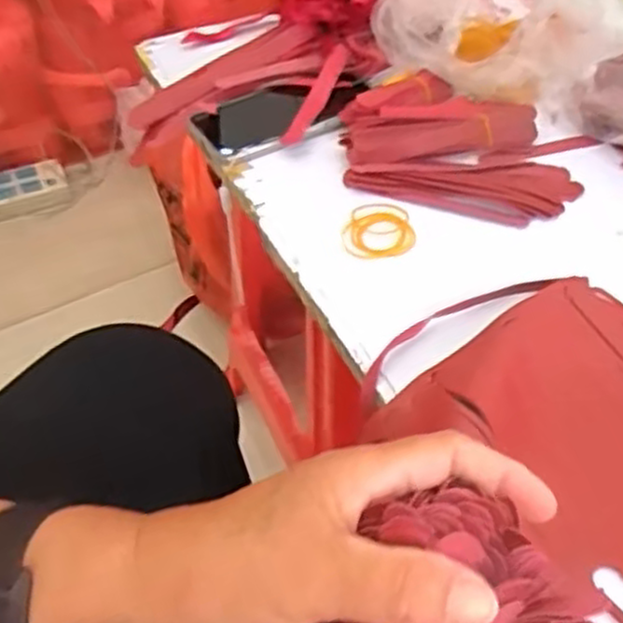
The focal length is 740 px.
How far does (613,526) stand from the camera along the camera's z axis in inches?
15.07

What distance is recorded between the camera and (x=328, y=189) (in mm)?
602

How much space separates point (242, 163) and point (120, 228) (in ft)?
2.493

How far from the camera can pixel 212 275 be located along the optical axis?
103.1 cm

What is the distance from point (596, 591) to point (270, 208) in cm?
36.6

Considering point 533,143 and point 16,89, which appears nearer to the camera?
point 533,143

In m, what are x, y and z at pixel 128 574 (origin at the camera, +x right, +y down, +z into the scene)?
(-0.065, 0.095, 0.271)

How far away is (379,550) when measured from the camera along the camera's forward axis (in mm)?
253

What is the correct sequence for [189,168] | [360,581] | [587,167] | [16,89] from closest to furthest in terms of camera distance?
[360,581], [587,167], [189,168], [16,89]

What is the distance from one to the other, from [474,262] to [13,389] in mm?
316

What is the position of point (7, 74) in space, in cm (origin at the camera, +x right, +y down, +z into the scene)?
(-48.9, -38.5, 129.8)

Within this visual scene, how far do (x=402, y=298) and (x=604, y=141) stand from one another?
250 millimetres

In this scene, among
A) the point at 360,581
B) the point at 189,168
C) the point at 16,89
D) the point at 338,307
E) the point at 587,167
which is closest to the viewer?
the point at 360,581

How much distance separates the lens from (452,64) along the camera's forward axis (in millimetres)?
672

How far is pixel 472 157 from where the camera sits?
62.3 centimetres

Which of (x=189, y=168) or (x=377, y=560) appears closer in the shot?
(x=377, y=560)

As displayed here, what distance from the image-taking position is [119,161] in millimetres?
1489

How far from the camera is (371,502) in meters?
0.275

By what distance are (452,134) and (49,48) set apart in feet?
3.140

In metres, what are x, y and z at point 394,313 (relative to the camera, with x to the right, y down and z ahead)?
(0.058, 0.002, 0.500)

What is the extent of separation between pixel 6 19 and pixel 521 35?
0.921 meters

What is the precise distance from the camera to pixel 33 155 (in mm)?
1412

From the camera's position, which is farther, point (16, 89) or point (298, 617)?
point (16, 89)
